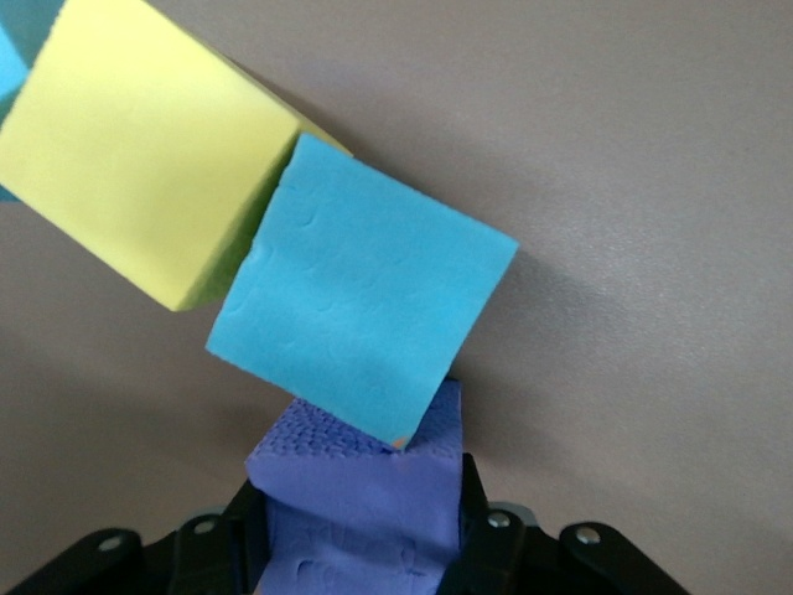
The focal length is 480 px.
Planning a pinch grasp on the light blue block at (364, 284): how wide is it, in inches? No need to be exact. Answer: Somewhere near 2 inches.
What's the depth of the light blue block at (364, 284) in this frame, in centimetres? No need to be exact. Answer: It's roughly 12 centimetres from the lens.
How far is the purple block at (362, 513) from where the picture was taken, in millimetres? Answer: Depth: 126 millimetres.
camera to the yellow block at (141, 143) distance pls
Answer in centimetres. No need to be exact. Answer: 12 centimetres or so.
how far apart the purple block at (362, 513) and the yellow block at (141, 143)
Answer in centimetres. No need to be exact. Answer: I get 11 centimetres.
